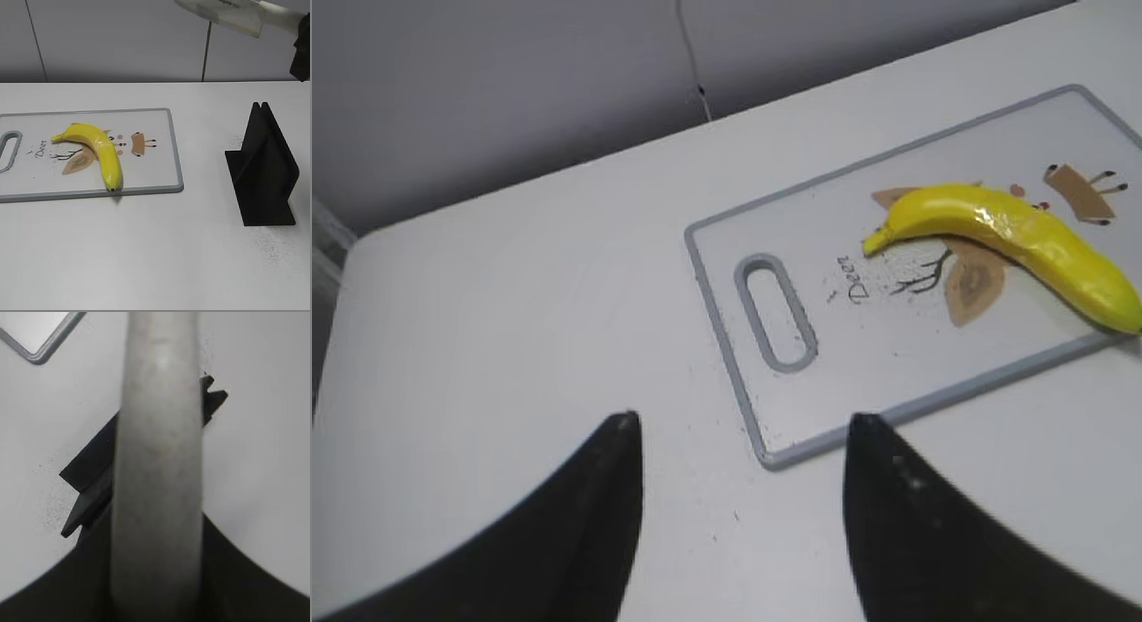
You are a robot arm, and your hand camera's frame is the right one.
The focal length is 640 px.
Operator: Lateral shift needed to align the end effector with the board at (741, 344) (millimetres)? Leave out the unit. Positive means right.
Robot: 6
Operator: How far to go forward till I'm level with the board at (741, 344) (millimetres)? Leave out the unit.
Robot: 323
